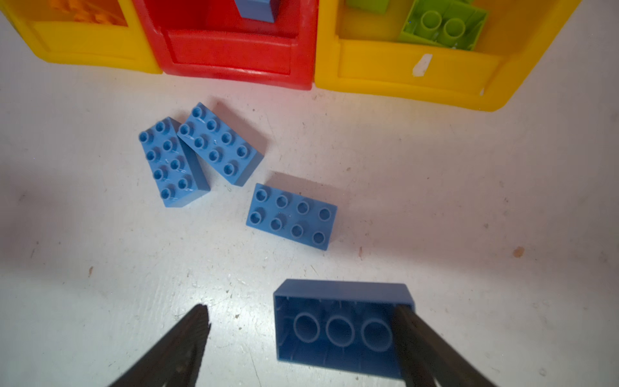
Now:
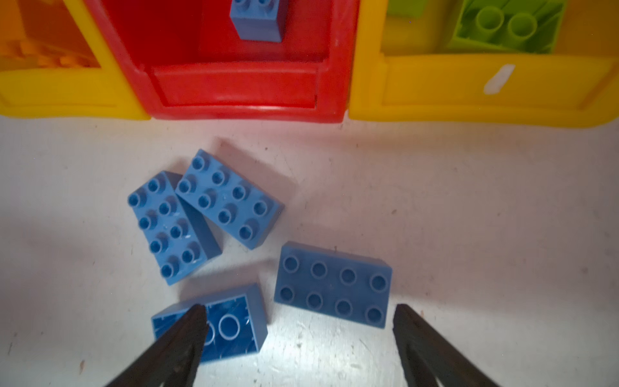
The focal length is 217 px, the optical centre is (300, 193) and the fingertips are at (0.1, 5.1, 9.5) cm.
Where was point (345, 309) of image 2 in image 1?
[297, 232]
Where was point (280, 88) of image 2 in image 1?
[264, 57]
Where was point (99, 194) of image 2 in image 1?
[114, 134]
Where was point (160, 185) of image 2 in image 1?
[165, 127]
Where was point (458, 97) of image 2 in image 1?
[395, 77]
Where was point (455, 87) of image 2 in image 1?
[392, 68]
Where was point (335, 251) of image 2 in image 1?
[299, 195]
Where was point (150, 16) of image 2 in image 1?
out of view
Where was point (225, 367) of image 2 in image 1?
[204, 279]
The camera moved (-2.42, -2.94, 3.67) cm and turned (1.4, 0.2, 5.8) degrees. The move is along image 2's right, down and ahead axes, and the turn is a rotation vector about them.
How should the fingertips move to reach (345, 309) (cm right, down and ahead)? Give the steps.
In image 1: (297, 232)
Lens distortion: small
Without the rotation = (297, 232) rotated by (-1.4, -0.2, -5.8) degrees = (300, 238)
Parallax in y = 238 - 309 = -71 px
Pixels from centre = 238 - 193 = 45 px
Depth = (focal length × move down - pixels from centre × move ahead) / parallax = (217 × (-2.94) - 45 × 3.67) / (-71) = (-637.98 - 165.15) / (-71) = -803.13 / (-71) = 11.3 cm
Right of the camera ≈ 2.4 cm
Down from the camera ≈ 5.7 cm
Offset = (right, down, depth) - fingertips = (2.4, 5.7, 11.3) - (0.1, 5.1, 9.5) = (2.3, 0.6, 1.8) cm
Between the fingers? maybe
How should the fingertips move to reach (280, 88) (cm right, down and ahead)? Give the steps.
In image 1: (264, 57)
Lens distortion: small
Without the rotation = (264, 57) rotated by (-1.4, -0.2, -5.8) degrees = (251, 68)
Parallax in x = 251 - 280 = -29 px
Pixels from centre = 251 - 300 = -49 px
Depth = (focal length × move right - pixels from centre × move ahead) / parallax = (217 × (-2.42) - (-49) × 3.67) / (-29) = (-525.14 - (-179.83)) / (-29) = -345.31 / (-29) = 11.9 cm
Right of the camera ≈ -1.1 cm
Down from the camera ≈ -5.4 cm
Offset = (right, down, depth) - fingertips = (-1.1, -5.4, 11.9) - (0.1, 5.1, 9.5) = (-1.2, -10.5, 2.4) cm
Between the fingers? no
